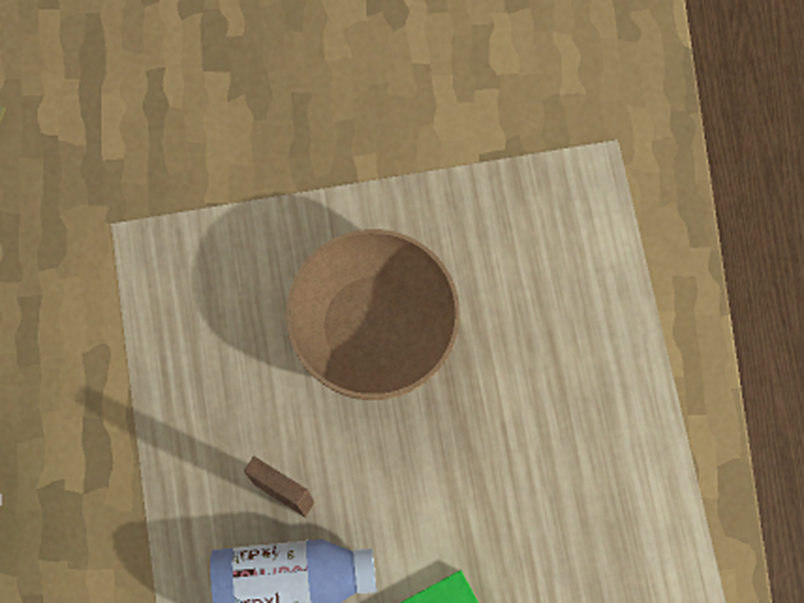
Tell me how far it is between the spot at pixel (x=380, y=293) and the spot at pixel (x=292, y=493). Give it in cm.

18.2 centimetres

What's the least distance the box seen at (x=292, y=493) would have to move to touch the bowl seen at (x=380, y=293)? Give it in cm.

7.0 centimetres

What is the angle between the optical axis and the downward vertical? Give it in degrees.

14 degrees

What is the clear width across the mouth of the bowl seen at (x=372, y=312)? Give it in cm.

11.7 centimetres

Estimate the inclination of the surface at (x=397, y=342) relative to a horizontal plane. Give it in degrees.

0 degrees

